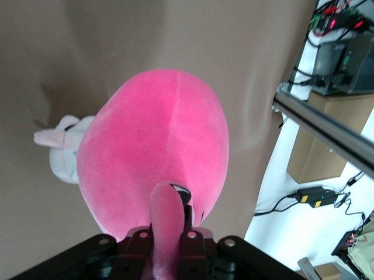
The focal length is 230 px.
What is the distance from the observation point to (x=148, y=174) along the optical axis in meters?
0.158

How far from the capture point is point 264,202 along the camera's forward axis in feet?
2.706

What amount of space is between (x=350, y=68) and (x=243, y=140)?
0.298m

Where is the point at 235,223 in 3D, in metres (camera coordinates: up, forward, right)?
(-0.303, 0.842, 0.173)

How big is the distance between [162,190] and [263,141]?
579 mm

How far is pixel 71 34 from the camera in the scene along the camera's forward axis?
1.371 ft

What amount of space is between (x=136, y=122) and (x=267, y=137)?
0.555m

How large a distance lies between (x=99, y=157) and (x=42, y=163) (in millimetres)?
462

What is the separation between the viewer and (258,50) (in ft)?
1.689

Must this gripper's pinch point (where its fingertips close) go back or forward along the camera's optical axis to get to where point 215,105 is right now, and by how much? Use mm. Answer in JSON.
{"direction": "forward", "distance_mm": 35}

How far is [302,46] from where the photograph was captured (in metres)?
0.537

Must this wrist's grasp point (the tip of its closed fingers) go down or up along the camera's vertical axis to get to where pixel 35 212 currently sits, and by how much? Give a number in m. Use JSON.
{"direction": "down", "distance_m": 0.126}

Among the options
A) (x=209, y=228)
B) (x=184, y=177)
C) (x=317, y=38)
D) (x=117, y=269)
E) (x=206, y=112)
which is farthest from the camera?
(x=209, y=228)

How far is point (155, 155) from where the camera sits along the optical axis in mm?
162

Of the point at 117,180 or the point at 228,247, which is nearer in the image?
the point at 228,247

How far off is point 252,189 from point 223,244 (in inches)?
27.26

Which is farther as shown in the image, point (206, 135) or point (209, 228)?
point (209, 228)

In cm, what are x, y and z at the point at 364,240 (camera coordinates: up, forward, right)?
(-51.4, 117.6, 91.5)

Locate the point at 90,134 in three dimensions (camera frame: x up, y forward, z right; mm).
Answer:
(6, 187, -81)

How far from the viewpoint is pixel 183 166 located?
16.2 cm

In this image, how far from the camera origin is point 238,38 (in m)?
0.491

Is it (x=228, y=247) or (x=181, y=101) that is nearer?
(x=228, y=247)

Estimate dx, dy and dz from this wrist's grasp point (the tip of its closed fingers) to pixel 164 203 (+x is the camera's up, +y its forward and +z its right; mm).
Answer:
(28, -39, -3)

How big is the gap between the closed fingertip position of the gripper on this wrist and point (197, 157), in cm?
5.4

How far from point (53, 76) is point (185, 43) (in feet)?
0.899

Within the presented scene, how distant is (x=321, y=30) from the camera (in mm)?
531

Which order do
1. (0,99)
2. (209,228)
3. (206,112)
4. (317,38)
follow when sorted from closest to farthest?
(206,112)
(0,99)
(317,38)
(209,228)
